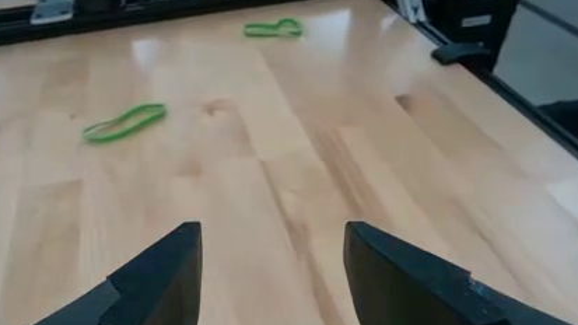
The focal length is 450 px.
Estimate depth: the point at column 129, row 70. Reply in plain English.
In camera coordinates, the point at column 129, row 70 has a depth of 0.470 m.
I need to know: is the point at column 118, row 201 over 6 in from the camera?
Yes
